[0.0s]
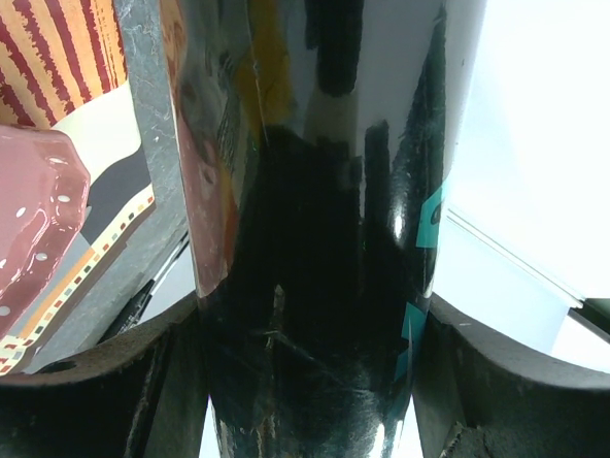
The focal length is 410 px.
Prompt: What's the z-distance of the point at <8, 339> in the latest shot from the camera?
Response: approximately 344 mm

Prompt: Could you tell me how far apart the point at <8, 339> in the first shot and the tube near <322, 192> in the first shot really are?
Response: approximately 382 mm

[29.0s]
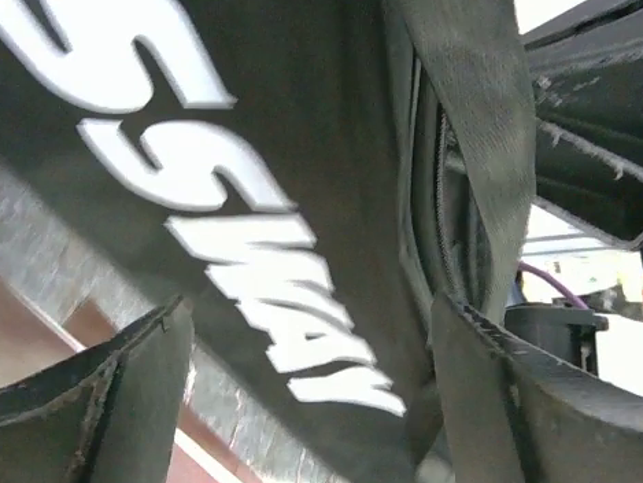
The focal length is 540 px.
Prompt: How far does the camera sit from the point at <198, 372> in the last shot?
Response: approximately 263 mm

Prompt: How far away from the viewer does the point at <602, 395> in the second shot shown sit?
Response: approximately 82 mm

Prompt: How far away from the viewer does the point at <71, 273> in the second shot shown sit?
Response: approximately 211 mm

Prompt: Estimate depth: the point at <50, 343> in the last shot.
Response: approximately 200 mm

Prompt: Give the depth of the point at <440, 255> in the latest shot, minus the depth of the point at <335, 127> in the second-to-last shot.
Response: 105 mm

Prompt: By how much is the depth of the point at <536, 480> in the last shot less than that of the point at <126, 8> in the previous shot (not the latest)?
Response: 157 mm

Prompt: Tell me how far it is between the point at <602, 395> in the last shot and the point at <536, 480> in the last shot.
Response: approximately 17 mm

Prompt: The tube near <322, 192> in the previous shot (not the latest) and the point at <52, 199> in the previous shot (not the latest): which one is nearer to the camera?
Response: the tube near <322, 192> in the previous shot (not the latest)

